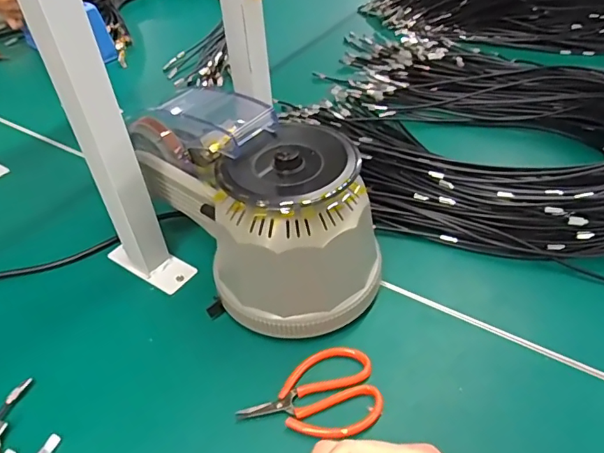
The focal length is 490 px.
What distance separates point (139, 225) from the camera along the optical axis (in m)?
0.48

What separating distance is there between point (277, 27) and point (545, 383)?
1.56 meters

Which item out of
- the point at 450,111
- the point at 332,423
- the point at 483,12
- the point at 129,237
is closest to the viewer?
the point at 332,423

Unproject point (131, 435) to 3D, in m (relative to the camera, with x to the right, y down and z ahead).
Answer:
(-0.135, 0.165, 0.399)

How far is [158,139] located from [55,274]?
18.3cm

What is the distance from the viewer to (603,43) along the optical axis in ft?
2.81

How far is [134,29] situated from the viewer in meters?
1.07

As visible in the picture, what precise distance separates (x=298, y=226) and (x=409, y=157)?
22.9cm

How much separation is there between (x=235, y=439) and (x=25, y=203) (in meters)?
0.45

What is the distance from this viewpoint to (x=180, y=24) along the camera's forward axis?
1077 mm

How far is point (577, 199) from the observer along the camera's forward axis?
1.547 ft

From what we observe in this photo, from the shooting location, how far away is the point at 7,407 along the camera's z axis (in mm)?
420

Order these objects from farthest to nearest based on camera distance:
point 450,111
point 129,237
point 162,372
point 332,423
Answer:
1. point 450,111
2. point 129,237
3. point 162,372
4. point 332,423

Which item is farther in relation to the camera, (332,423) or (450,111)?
(450,111)

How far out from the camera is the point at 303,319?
43.6 cm

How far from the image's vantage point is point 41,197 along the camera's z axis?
678 mm

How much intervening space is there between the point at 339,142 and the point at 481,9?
2.252ft

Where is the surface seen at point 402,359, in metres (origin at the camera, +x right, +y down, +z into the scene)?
(0.089, 0.118, 0.434)

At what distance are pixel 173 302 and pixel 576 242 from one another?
41.2 cm

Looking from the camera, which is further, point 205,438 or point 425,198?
point 425,198

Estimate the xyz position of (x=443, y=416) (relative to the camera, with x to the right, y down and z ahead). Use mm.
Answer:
(117, 156, 401)

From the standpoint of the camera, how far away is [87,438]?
0.40 meters
